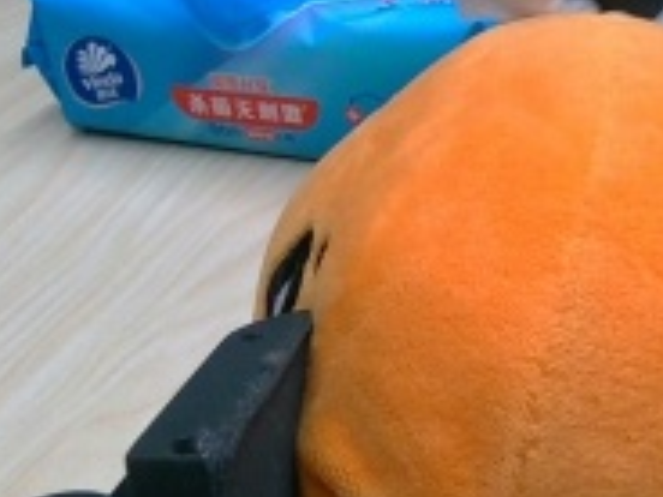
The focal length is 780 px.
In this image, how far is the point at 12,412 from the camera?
23.5cm

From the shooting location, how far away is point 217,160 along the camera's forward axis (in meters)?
0.337

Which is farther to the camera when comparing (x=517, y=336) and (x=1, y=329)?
(x=1, y=329)

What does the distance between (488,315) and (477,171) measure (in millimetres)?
17

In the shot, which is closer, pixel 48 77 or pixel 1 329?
pixel 1 329

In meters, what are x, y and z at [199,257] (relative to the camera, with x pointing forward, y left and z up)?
(0.284, 0.044, -0.004)

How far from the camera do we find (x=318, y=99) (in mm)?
302

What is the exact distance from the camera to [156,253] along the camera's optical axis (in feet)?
0.950

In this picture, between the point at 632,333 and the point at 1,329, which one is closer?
the point at 632,333

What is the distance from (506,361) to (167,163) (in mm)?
285

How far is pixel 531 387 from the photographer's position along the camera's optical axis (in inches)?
2.67

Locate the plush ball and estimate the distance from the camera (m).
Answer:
(585, 369), 0.068 m

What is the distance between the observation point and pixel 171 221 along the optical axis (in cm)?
30.4

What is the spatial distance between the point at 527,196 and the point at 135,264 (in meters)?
0.226

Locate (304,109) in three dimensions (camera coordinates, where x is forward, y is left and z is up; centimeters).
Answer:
(30.7, 0.8, 5.2)

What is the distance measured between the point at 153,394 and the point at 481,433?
0.178 m

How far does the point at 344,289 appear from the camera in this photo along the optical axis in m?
0.083

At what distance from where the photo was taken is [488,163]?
8.0 cm
